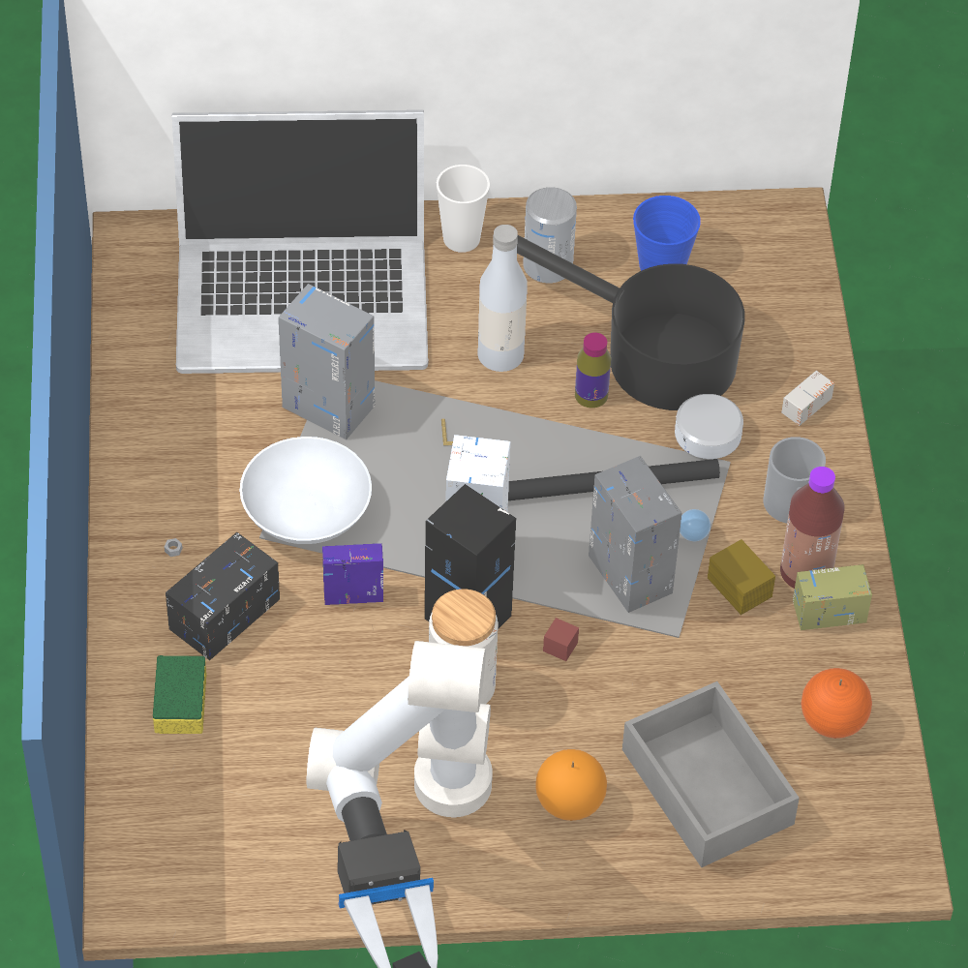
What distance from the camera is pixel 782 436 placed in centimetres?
402.4

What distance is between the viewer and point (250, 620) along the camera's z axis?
12.518 ft

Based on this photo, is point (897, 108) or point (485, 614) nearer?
point (485, 614)

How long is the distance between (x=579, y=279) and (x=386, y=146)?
31.1 cm

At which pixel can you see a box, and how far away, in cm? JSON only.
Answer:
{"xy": [327, 361], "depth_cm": 390.0}

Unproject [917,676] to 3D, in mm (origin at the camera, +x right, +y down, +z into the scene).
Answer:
(676, 300, 4930)

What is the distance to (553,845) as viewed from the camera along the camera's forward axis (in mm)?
3643

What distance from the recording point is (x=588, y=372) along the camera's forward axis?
3.991m

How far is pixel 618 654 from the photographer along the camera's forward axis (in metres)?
3.809

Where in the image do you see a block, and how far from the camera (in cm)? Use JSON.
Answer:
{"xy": [741, 577], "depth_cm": 383.0}

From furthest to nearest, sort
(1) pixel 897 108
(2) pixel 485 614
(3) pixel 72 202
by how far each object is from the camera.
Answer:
(1) pixel 897 108 → (3) pixel 72 202 → (2) pixel 485 614

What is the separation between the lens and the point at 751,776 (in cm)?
370.3

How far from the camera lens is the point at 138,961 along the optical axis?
459.1 cm

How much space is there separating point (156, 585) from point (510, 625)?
1.432 feet

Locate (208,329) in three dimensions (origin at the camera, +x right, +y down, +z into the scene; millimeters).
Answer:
(-357, -200, 4097)

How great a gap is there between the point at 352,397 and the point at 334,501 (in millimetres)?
134

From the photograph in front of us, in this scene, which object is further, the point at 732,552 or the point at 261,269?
the point at 261,269

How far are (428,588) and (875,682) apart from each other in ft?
1.802

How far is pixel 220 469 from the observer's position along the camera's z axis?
397.1cm
